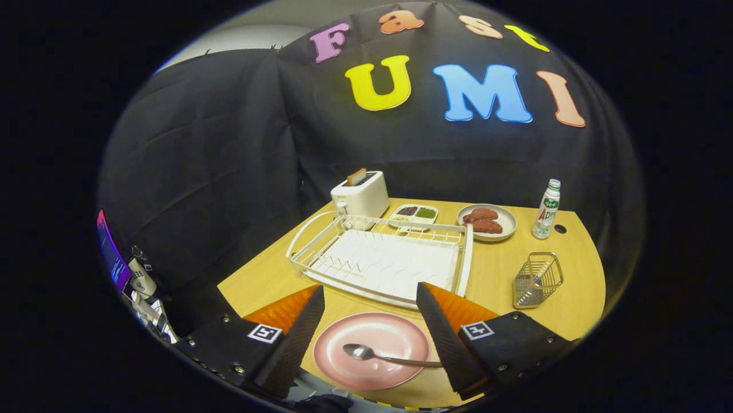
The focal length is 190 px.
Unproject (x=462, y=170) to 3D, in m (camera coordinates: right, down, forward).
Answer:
(0.368, -0.206, 0.687)

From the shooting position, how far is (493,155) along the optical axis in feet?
1.950

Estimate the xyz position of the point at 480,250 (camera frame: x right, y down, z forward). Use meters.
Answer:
(0.288, 0.113, 0.438)

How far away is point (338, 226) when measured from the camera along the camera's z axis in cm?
63.9

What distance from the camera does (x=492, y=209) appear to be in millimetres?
588

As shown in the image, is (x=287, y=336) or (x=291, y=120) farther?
(x=291, y=120)

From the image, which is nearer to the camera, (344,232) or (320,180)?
(344,232)

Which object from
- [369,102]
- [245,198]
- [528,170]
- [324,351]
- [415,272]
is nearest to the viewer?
[324,351]

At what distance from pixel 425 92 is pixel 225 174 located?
100.4 cm

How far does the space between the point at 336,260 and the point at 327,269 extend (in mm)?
44

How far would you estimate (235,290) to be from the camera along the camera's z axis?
1.387ft

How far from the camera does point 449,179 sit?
0.735m

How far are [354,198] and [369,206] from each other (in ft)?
0.255

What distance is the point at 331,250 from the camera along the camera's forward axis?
0.537 m

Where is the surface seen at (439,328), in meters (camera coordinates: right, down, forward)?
(0.037, 0.074, 0.082)

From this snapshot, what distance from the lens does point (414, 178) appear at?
80.5cm

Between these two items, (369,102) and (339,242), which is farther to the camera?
(369,102)

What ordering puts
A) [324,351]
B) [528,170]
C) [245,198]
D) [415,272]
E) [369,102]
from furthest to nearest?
[245,198] → [369,102] → [528,170] → [415,272] → [324,351]

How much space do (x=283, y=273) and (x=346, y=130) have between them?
0.755 m

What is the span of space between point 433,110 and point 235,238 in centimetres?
114.9

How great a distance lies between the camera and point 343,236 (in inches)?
23.41

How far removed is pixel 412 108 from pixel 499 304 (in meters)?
0.801

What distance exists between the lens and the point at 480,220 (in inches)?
21.27
